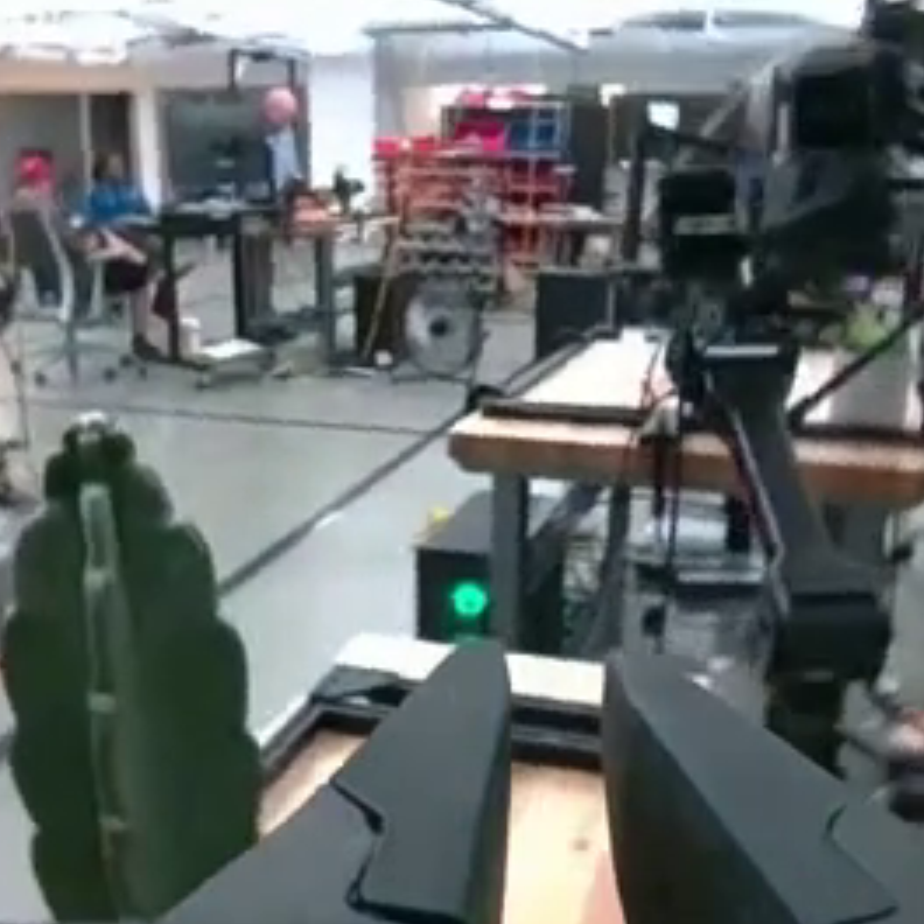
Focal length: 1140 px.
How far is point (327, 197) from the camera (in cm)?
594.8
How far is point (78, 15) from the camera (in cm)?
564.2
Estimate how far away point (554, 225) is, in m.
5.78
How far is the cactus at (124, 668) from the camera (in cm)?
31.2
